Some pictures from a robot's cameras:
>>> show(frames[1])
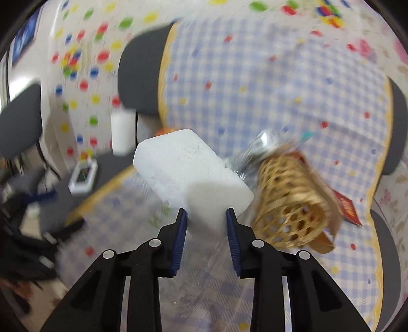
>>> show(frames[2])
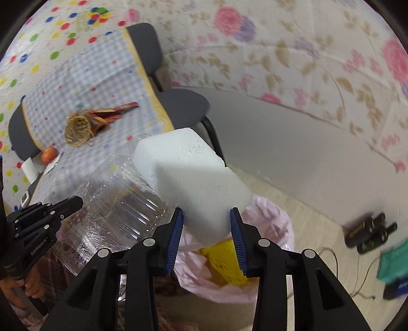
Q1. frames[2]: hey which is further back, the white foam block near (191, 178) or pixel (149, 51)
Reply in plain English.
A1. Farther: pixel (149, 51)

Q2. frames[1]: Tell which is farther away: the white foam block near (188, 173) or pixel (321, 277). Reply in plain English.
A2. The white foam block near (188, 173) is farther.

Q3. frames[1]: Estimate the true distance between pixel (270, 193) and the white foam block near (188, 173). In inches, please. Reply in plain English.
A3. Estimated: 3.8 inches.

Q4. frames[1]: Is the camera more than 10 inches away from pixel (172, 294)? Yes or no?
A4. no

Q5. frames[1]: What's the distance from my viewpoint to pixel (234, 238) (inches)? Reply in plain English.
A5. Approximately 3.5 inches.

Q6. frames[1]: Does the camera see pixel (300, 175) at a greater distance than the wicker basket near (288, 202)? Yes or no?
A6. yes

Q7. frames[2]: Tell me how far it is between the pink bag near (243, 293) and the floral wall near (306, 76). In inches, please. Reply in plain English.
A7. roughly 21.3 inches

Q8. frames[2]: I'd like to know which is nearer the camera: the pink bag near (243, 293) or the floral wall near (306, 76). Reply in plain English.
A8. Should be the pink bag.

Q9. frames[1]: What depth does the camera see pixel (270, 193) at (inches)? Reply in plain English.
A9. 6.5 inches, roughly.

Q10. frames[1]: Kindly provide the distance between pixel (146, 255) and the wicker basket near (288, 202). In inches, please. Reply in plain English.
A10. About 5.1 inches.

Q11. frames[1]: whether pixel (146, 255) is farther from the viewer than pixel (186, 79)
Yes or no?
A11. no

